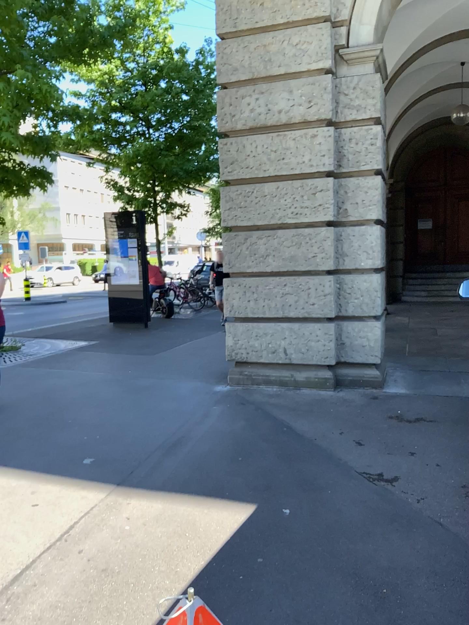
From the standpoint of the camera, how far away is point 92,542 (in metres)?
2.67

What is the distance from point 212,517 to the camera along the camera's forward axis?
2.92m

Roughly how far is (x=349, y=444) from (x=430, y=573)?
1.66 meters

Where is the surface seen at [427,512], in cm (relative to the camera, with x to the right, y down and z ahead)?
(109, 115, 297)

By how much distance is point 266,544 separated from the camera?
8.69ft

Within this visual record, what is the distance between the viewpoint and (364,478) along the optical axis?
3.44 meters

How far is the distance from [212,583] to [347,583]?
1.96 ft

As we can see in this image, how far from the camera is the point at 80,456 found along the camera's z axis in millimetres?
3867

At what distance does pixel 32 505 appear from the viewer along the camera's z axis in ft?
10.1

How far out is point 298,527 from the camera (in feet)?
9.24

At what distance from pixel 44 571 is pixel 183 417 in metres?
2.42

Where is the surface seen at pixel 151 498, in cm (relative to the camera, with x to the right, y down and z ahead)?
(-51, 114, 318)

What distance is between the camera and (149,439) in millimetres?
4211

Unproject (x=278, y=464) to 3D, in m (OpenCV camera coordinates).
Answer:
(0.30, 1.08, 3.69)

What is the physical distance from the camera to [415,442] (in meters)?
4.06
